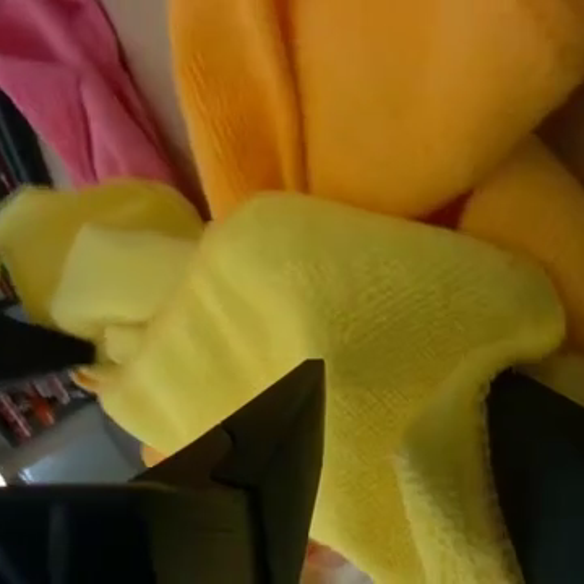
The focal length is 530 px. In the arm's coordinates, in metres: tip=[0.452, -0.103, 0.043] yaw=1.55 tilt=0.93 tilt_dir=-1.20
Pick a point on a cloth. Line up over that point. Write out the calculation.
Cloth: at (401, 300)
Going straight down, the gripper lands at: (412, 388)
Offset right in the picture ~ -0.010 m
Offset up in the picture ~ 0.015 m
Picture right, in the arm's axes = (cos(yaw), sin(yaw)) = (cos(1.55), sin(1.55)) = (0.021, 1.000)
Picture up, in the arm's axes = (-sin(yaw), cos(yaw)) = (-1.000, 0.021)
Move = offset right * picture right + offset up * picture up = -0.010 * (0.021, 1.000) + 0.015 * (-1.000, 0.021) = (-0.015, -0.010) m
Target = tip + move = (0.452, -0.103) + (-0.015, -0.010) = (0.437, -0.113) m
Length of the move = sqrt((-0.015)**2 + (-0.010)**2) = 0.018 m
Lined up before the move (within 0.02 m)? 0.018 < 0.02, so yes
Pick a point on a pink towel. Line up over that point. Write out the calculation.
Pink towel: at (44, 41)
Going straight down, the gripper lands at: (412, 388)
Offset right in the picture ~ -0.240 m
Offset up in the picture ~ 0.030 m
Picture right, in the arm's axes = (cos(yaw), sin(yaw)) = (cos(1.55), sin(1.55)) = (0.021, 1.000)
Picture up, in the arm's axes = (-sin(yaw), cos(yaw)) = (-1.000, 0.021)
Move = offset right * picture right + offset up * picture up = -0.240 * (0.021, 1.000) + 0.030 * (-1.000, 0.021) = (-0.035, -0.239) m
Target = tip + move = (0.452, -0.103) + (-0.035, -0.239) = (0.417, -0.342) m
Length of the move = sqrt((-0.035)**2 + (-0.239)**2) = 0.242 m
Lined up before the move (within 0.02 m)? 0.242 >= 0.02, so no
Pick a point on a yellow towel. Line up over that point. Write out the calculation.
Yellow towel: at (404, 78)
Going straight down, the gripper lands at: (412, 388)
Offset right in the picture ~ -0.031 m
Offset up in the picture ~ 0.051 m
Picture right, in the arm's axes = (cos(yaw), sin(yaw)) = (cos(1.55), sin(1.55)) = (0.021, 1.000)
Picture up, in the arm's axes = (-sin(yaw), cos(yaw)) = (-1.000, 0.021)
Move = offset right * picture right + offset up * picture up = -0.031 * (0.021, 1.000) + 0.051 * (-1.000, 0.021) = (-0.052, -0.030) m
Target = tip + move = (0.452, -0.103) + (-0.052, -0.030) = (0.400, -0.133) m
Length of the move = sqrt((-0.052)**2 + (-0.030)**2) = 0.060 m
Lined up before the move (within 0.02 m)? 0.060 >= 0.02, so no
